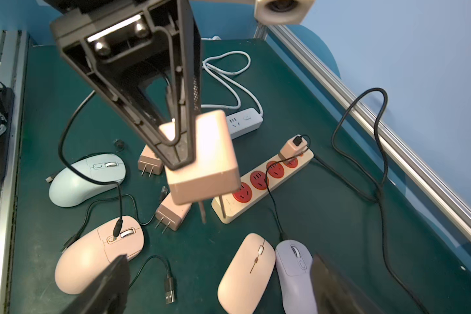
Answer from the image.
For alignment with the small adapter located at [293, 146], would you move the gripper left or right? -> right
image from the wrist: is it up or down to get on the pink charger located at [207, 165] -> up
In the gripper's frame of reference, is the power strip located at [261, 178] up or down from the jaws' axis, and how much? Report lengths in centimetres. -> down by 15.3
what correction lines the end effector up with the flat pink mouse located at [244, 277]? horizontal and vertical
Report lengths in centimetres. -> right by 4.2, down by 21.4
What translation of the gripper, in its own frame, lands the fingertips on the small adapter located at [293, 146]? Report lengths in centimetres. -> right by 15.8, down by 10.7, forward by 33.9
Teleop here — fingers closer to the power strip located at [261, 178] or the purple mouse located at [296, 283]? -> purple mouse
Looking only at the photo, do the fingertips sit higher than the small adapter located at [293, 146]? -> no
